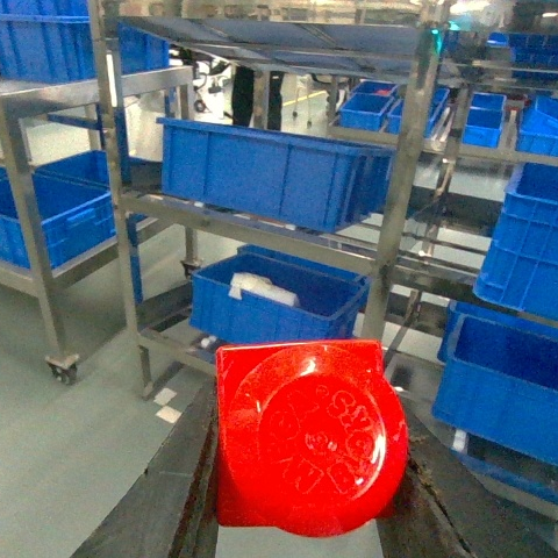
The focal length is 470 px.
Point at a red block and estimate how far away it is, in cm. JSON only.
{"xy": [312, 436], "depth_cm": 7.0}
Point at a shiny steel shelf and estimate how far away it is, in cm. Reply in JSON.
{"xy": [255, 227], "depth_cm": 96.9}
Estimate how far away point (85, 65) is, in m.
1.31
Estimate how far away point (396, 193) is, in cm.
78.9
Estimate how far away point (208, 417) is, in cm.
8.3
